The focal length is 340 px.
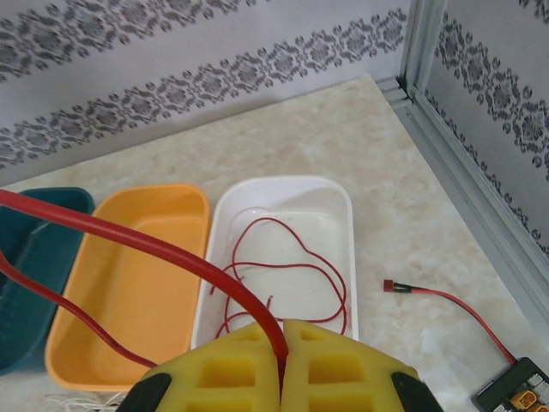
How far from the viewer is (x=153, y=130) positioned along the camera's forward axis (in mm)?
581

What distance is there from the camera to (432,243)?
1.348 ft

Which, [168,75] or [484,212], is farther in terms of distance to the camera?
[168,75]

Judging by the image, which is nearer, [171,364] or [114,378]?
[171,364]

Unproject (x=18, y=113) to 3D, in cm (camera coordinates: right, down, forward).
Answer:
(-38.5, -14.4, 50.2)

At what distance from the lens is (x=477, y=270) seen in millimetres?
385

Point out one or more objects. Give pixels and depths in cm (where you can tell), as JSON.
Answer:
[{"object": "red cable", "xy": [163, 250]}, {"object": "orange tray", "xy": [129, 275], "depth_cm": 45.6}, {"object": "white tray", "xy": [283, 180], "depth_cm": 42.2}]

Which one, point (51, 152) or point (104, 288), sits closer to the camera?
point (104, 288)

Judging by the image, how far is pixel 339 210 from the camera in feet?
1.370

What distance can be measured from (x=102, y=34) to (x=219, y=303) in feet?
1.247

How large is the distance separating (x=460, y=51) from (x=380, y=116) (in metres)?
0.135

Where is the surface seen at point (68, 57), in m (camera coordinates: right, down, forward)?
(-0.281, -0.207, 0.454)

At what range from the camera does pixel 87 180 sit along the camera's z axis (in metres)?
0.570

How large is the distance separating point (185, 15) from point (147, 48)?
0.237 ft

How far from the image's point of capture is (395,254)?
0.412 metres

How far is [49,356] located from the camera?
0.350 meters

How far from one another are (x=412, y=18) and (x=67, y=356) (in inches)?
25.59

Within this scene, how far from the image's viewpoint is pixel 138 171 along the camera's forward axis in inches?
22.07
